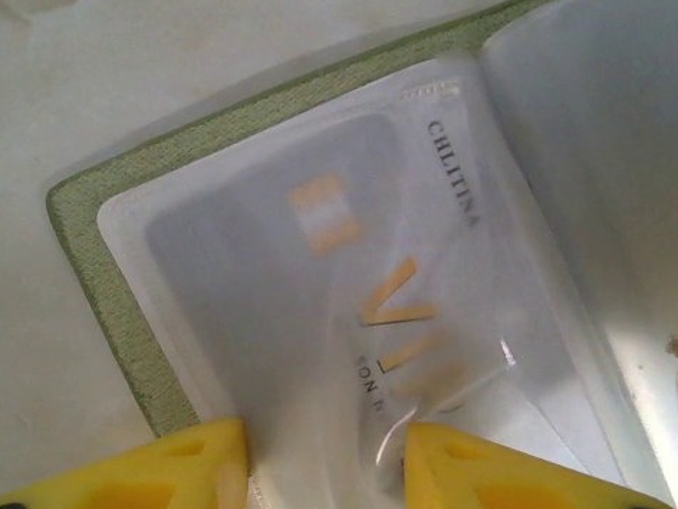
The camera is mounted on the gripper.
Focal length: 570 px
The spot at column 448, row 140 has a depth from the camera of 99 millimetres.
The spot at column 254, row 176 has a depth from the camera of 96 millimetres.
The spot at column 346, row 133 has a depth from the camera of 98 millimetres.
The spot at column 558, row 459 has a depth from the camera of 103 millimetres.
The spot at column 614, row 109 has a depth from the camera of 106 millimetres.
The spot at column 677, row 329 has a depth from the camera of 108 millimetres.
